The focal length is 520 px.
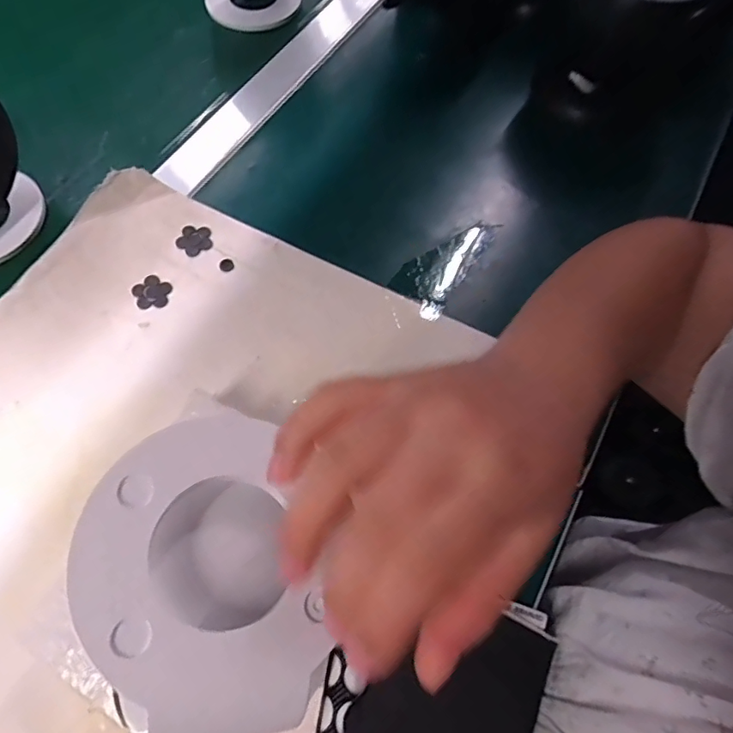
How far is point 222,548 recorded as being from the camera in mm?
185

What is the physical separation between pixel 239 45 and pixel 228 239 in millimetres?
240

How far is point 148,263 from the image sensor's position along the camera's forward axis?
37.7cm

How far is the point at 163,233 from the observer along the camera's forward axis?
1.271 ft

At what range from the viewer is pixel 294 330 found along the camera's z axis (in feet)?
1.180

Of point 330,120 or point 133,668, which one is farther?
point 330,120

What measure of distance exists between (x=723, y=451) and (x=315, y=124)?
1.327 feet

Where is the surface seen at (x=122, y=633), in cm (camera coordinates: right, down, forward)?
(-7.1, 7.8, 15.1)

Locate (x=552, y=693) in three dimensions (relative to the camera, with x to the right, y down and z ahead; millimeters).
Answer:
(99, 175, 277)

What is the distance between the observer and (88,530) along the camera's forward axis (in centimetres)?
15.8

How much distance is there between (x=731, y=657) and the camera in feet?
0.663

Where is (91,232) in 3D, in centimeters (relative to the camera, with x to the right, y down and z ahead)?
(-20.3, -9.9, 38.1)

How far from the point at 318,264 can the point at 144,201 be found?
0.472ft

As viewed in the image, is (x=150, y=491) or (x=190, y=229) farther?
(x=190, y=229)

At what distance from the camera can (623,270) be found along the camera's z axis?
0.994 feet

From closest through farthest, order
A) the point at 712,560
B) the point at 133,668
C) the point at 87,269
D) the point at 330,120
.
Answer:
the point at 133,668, the point at 712,560, the point at 87,269, the point at 330,120

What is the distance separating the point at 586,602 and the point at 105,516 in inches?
9.70

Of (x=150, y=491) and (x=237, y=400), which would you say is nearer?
(x=150, y=491)

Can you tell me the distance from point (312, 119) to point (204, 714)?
0.453 meters

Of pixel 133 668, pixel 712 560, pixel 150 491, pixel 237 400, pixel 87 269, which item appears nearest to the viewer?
pixel 133 668

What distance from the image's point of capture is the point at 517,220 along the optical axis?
41.9cm

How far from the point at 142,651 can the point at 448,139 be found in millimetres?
446

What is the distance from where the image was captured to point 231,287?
1.215ft
